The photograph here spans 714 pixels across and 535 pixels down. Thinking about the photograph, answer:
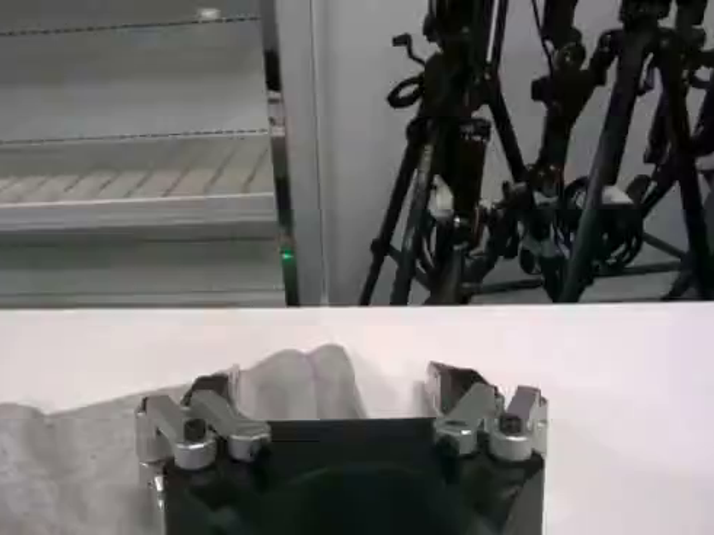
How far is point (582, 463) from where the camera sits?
19.5 centimetres

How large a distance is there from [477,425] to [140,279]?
107.8cm

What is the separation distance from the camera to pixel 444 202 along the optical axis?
74.7 centimetres

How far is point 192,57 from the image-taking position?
35.74 inches

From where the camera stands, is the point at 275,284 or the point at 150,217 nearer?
the point at 150,217

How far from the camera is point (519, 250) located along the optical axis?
0.888 m

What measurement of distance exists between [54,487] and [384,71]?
0.968m

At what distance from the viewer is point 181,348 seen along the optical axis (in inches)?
10.10

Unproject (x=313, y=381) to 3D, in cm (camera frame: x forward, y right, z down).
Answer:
(23.4, -2.2, 5.6)

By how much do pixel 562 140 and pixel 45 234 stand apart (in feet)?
3.477

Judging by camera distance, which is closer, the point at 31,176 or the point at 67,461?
the point at 67,461

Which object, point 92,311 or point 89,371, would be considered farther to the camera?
point 92,311

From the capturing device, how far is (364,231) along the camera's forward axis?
112.2cm

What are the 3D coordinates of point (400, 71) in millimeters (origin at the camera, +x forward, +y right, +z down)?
(979, 86, -392)

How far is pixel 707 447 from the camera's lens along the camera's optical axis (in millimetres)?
202

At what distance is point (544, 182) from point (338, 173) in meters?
0.454

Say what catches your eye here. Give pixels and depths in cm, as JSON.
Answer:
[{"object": "shirt", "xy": [74, 451], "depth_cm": 19.6}]

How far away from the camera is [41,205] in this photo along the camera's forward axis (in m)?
0.651
